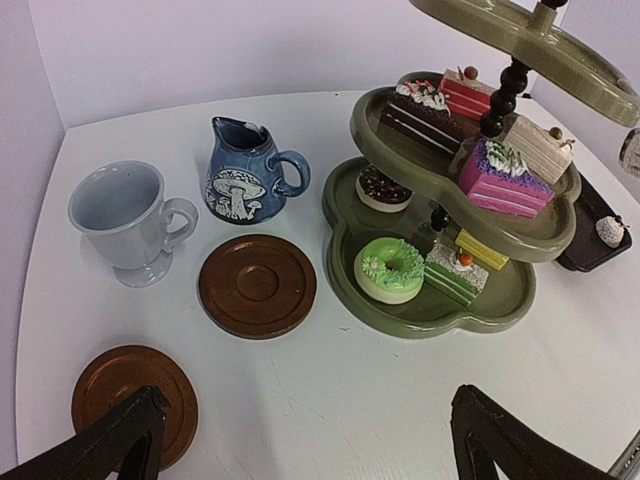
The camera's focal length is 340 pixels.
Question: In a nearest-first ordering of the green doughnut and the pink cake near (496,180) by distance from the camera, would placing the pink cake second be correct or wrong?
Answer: Wrong

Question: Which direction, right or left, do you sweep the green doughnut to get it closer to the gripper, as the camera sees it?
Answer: Left

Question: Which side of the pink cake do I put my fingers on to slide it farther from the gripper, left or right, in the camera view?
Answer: Left

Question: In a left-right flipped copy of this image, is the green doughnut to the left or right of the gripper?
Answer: Left

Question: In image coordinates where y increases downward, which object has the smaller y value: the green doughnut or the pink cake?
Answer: The pink cake

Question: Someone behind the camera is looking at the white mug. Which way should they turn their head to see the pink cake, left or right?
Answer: Right

